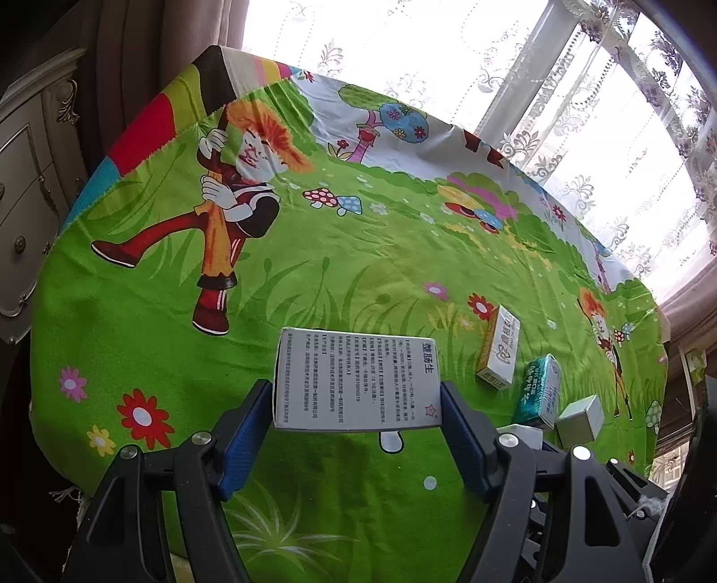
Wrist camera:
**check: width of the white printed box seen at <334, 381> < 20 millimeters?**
no

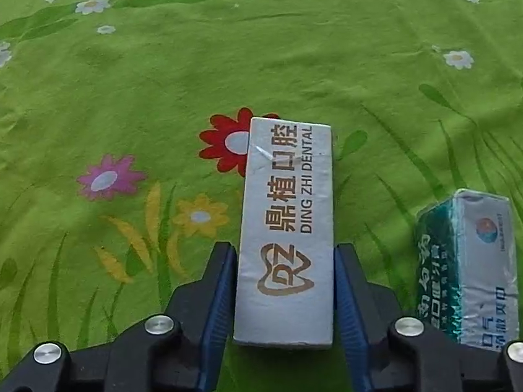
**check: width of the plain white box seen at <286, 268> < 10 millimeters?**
no

